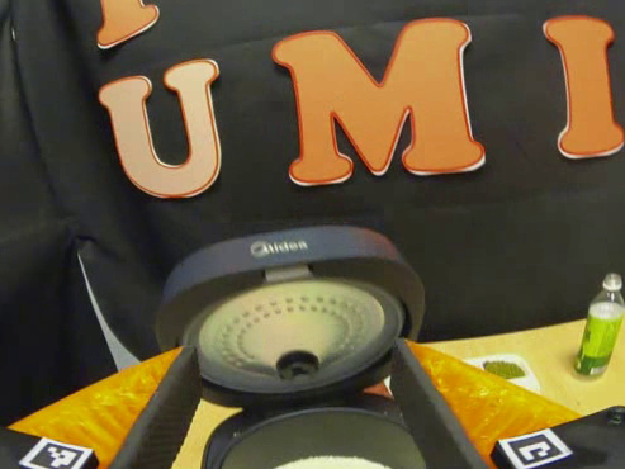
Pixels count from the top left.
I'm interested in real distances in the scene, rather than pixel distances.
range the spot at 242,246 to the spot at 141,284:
89.2 centimeters
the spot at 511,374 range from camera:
61.7 centimeters
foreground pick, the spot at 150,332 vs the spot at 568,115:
the spot at 568,115
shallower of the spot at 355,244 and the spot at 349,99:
the spot at 355,244
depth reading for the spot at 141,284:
105.1 centimeters
